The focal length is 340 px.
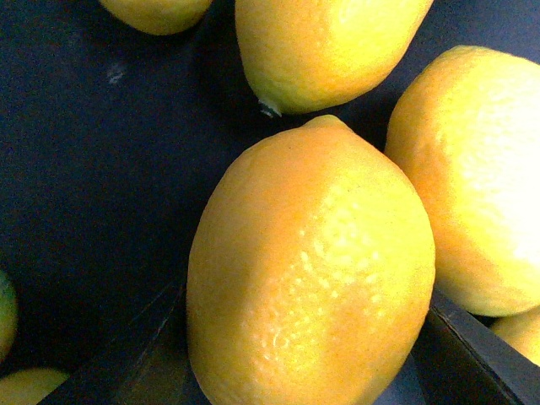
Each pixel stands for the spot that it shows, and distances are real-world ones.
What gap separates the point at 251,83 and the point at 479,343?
9.9 centimetres

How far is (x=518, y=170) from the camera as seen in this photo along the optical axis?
0.262ft

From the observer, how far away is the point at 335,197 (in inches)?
2.62

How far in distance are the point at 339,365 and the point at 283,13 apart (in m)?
0.090

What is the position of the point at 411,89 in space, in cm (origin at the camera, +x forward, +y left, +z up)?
(9.9, -4.2, 3.4)

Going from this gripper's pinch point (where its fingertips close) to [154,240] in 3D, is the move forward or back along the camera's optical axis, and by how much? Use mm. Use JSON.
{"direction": "forward", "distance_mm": 49}

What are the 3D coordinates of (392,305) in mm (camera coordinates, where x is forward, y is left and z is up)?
(68, -25, -20)

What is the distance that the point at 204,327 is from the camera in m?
0.073

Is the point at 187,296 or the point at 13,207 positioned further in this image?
the point at 13,207

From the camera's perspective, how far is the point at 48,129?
6.55 inches

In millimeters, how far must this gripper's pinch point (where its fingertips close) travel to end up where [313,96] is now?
57

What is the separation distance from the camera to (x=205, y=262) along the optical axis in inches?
2.98

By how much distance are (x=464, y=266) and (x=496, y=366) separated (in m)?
0.029

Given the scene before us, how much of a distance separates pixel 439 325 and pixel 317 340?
0.105 ft

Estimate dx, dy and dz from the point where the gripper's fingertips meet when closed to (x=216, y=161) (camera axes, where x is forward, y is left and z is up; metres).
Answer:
(0.045, 0.031, 0.042)

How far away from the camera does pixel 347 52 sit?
0.094 m

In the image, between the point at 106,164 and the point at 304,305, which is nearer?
the point at 304,305

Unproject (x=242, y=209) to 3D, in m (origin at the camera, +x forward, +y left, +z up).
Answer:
(0.071, 0.006, -0.001)

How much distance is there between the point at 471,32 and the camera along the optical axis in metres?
0.132

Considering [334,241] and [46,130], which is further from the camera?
[46,130]

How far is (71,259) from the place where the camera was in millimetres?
158

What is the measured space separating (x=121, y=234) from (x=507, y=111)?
0.151 meters

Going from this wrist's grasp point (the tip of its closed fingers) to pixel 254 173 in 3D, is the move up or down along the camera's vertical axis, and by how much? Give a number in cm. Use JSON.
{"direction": "up", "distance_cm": 3.0}

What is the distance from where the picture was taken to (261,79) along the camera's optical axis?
0.108 m
